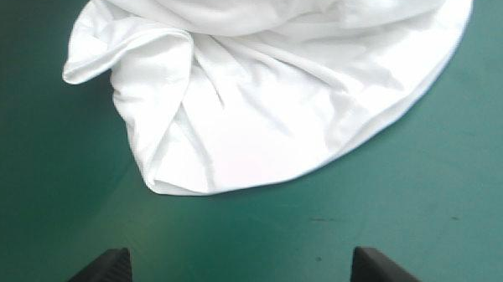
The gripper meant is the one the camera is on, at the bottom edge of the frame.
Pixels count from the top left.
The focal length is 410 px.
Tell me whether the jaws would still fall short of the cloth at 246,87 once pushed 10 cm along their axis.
Yes.
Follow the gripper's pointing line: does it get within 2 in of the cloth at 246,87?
Yes.
